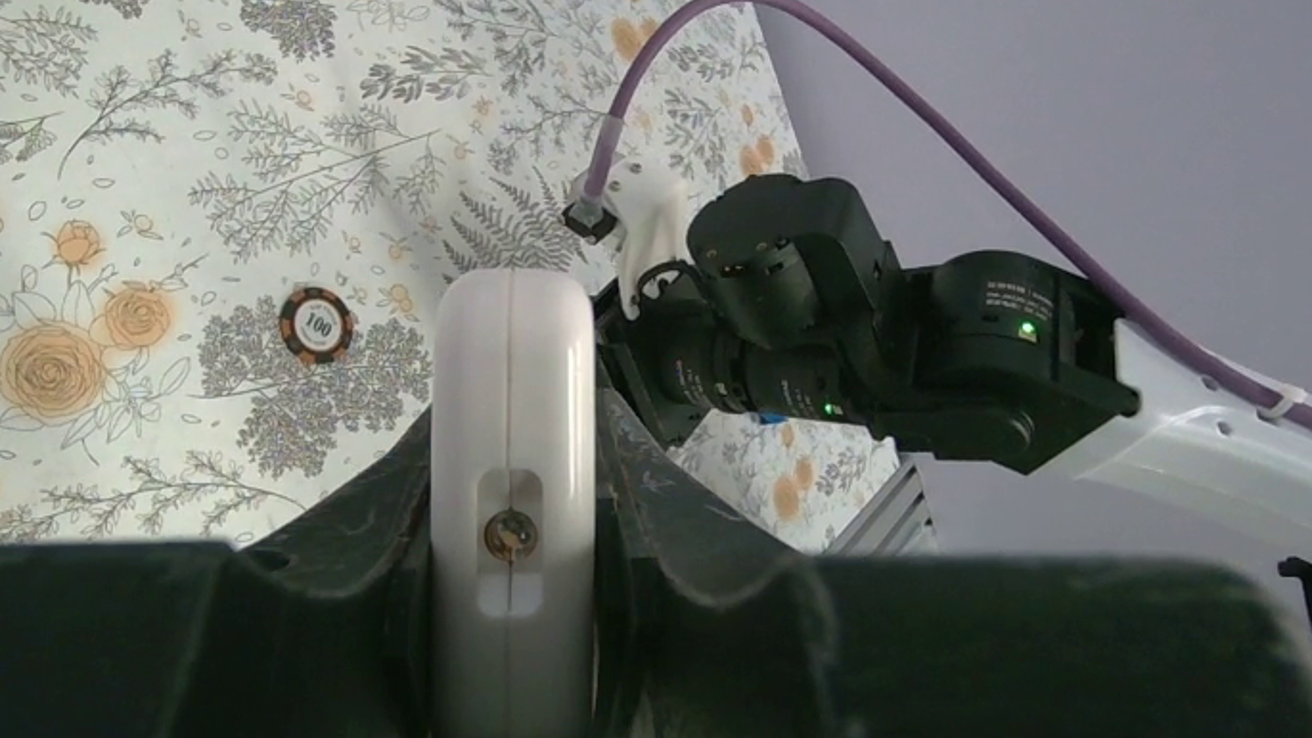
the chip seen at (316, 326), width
39 millimetres
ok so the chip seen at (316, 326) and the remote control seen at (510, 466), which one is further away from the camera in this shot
The chip
